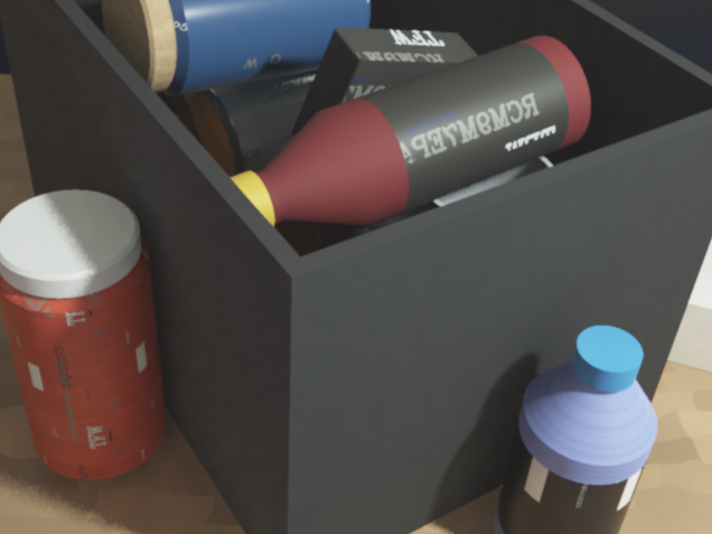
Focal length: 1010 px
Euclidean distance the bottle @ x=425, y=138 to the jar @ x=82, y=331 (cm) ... 19.0
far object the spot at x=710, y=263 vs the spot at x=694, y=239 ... spot at x=710, y=263
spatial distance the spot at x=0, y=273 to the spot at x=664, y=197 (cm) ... 32.2
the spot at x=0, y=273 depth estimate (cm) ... 48.3
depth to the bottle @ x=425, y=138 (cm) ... 48.1
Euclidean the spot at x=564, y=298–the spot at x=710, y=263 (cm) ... 21.0
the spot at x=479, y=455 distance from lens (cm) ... 54.1
